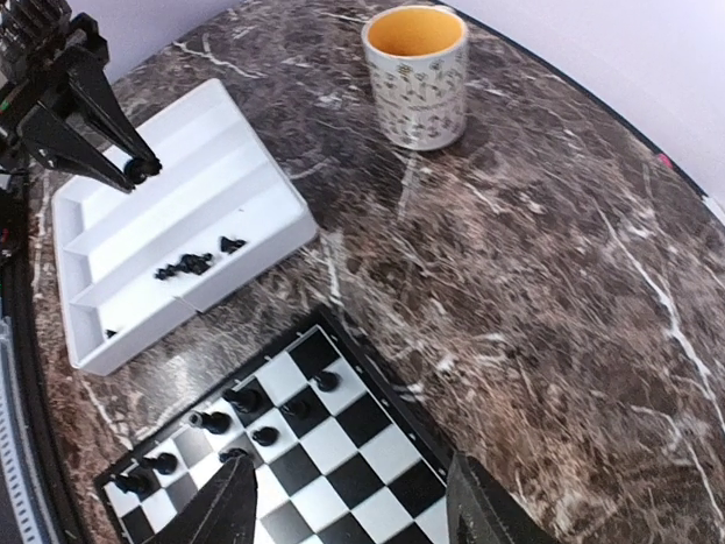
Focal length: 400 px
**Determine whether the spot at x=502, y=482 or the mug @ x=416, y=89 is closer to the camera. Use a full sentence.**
In the comparison between the spot at x=502, y=482 and the mug @ x=416, y=89, the closer to the camera is the spot at x=502, y=482.

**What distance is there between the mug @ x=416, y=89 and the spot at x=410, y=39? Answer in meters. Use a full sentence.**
The direct distance between the mug @ x=416, y=89 and the spot at x=410, y=39 works out to 0.076 meters.

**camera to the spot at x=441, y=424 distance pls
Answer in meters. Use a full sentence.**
The camera's distance to the spot at x=441, y=424 comes out to 0.278 meters.

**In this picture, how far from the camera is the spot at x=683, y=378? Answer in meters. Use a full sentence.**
The z-distance from the camera to the spot at x=683, y=378 is 0.252 meters.

